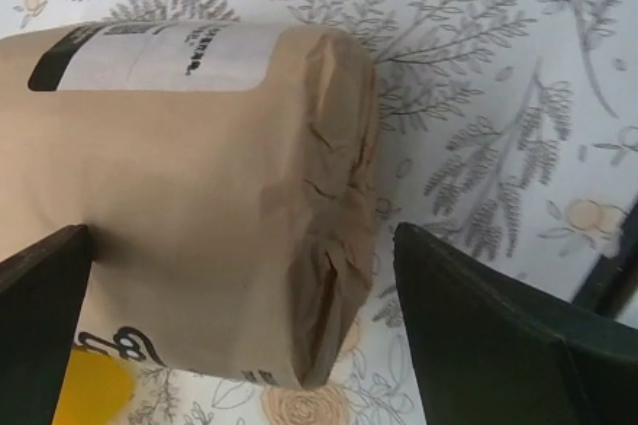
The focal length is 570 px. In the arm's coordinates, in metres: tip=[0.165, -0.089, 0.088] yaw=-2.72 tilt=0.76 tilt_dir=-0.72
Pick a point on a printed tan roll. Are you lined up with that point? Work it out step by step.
Printed tan roll: at (208, 147)
Going straight down, the gripper lands at: (240, 237)
Error right in the picture ≈ -0.002 m
Error up in the picture ≈ 0.026 m
Picture right, in the arm's axes = (cos(yaw), sin(yaw)) = (cos(-2.72), sin(-2.72)) = (-0.912, -0.409)
Picture up, in the arm's axes = (-sin(yaw), cos(yaw)) = (0.409, -0.912)
Move = error right × picture right + error up × picture up = -0.002 × (-0.912, -0.409) + 0.026 × (0.409, -0.912) = (0.012, -0.023) m
Target = tip + move = (0.165, -0.089) + (0.012, -0.023) = (0.177, -0.112) m
Distance to move = √(0.012² + (-0.023)²) = 0.026 m
Lined up (within 0.02 m)? 0.026 ≥ 0.02, so no
